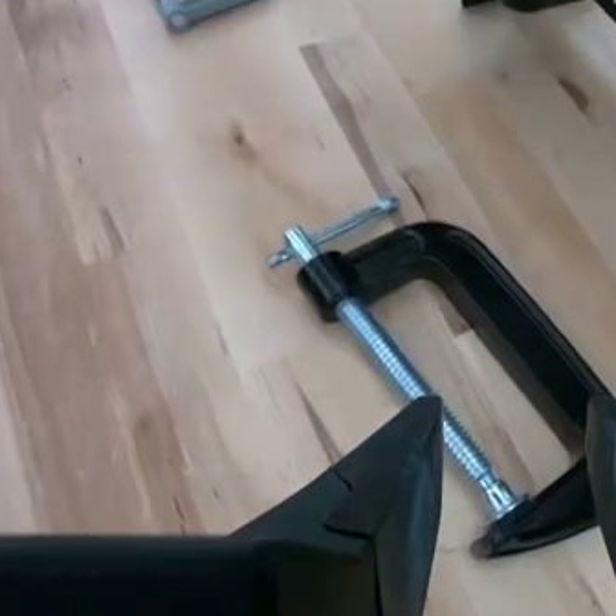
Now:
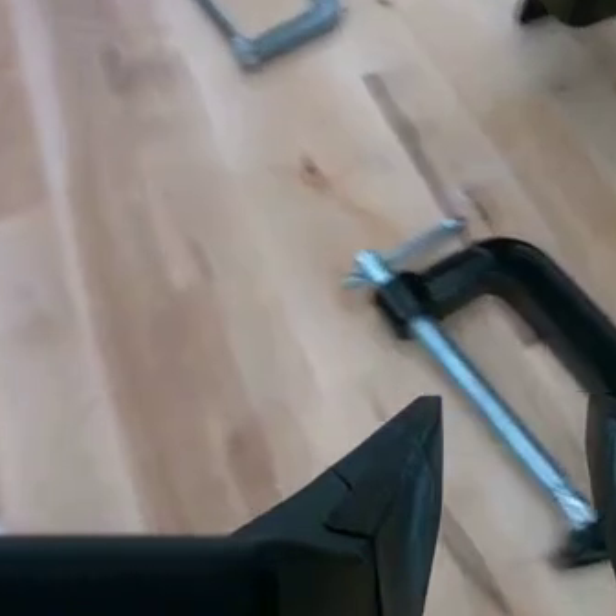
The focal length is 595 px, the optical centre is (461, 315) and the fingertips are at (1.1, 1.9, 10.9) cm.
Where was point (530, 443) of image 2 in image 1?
[456, 432]
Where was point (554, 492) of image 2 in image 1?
[479, 481]
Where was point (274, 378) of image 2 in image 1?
[187, 359]
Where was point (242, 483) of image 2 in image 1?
[148, 469]
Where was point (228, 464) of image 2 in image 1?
[133, 450]
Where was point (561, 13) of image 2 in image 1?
out of view
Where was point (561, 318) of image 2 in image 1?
[492, 307]
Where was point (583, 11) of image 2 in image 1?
out of view
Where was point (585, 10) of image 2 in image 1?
out of view
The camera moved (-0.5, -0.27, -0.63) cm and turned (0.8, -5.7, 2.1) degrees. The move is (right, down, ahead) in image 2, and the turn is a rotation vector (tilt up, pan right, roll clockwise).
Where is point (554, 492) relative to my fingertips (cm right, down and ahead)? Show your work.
In image 1: (479, 481)
Lens distortion: small
Without the rotation = (479, 481) rotated by (-0.8, 5.7, -2.1) degrees = (545, 490)
Shift in x = 545 - 554 = -9 px, too small to triangulate
Depth by eye ≈ 22.9 cm
Right of the camera = (x - centre x) · depth / focal length = (554 - 461) · 22.9 / 595 = 3.6 cm
Down from the camera = (y - centre y) · depth / focal length = (492 - 315) · 22.9 / 595 = 6.8 cm
From the fingertips = (right, down, depth) - fingertips = (3.6, 6.8, 22.9) - (1.1, 1.9, 10.9) = (2.5, 4.9, 12.0) cm
Would closing now pinch that exact spot? no
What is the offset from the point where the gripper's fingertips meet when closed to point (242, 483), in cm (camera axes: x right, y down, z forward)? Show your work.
In image 1: (148, 469)
Lens distortion: small, but the parallax is too slight for a reliable depth
Depth by eye ≈ 24.0 cm
Right of the camera = (x - centre x) · depth / focal length = (242 - 461) · 24.0 / 595 = -8.8 cm
Down from the camera = (y - centre y) · depth / focal length = (483 - 315) · 24.0 / 595 = 6.8 cm
From the fingertips = (right, down, depth) - fingertips = (-8.8, 6.8, 24.0) - (1.1, 1.9, 10.9) = (-9.9, 4.9, 13.1) cm
Would closing now pinch that exact spot? no
